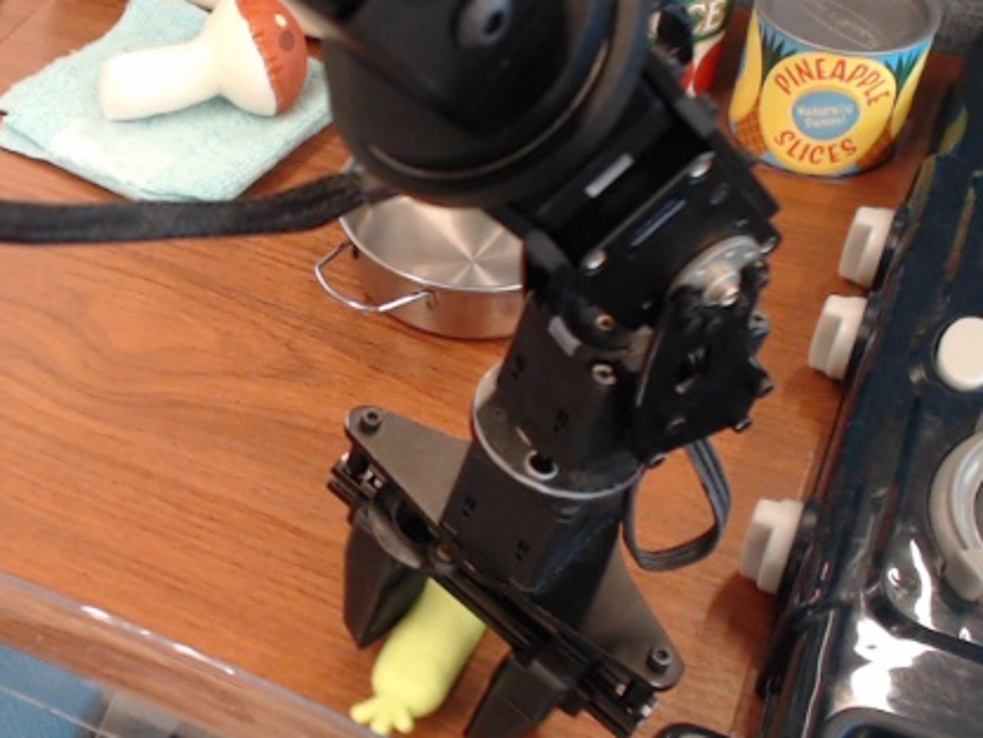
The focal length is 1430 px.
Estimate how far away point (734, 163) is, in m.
0.238
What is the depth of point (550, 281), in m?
0.296
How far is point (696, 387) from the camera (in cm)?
28.5
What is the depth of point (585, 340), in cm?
28.6
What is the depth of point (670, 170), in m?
0.234
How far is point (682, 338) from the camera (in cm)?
26.4
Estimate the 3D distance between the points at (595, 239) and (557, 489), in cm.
8.1
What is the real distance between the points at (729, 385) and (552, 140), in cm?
11.4
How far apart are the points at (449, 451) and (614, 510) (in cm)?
4.4
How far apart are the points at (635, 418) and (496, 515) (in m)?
0.056
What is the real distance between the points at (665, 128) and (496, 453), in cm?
9.8
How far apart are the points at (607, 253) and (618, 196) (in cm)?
1.0
